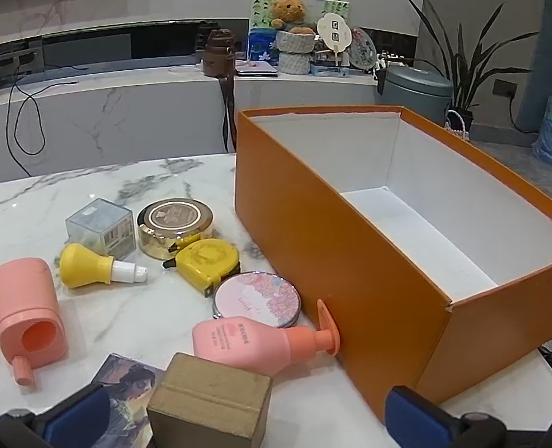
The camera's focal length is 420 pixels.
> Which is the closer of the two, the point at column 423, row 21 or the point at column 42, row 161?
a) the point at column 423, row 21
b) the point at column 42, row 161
b) the point at column 42, row 161
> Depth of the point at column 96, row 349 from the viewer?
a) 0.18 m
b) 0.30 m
b) 0.30 m
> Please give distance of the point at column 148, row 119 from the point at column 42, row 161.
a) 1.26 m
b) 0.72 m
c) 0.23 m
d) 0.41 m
d) 0.41 m
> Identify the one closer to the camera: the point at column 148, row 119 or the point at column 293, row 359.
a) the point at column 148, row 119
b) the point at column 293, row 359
b) the point at column 293, row 359
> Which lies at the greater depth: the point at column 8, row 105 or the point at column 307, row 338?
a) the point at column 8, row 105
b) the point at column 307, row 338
a) the point at column 8, row 105
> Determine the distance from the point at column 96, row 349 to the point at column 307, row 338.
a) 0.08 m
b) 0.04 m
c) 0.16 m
c) 0.16 m
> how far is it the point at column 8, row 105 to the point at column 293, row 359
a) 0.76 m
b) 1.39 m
b) 1.39 m
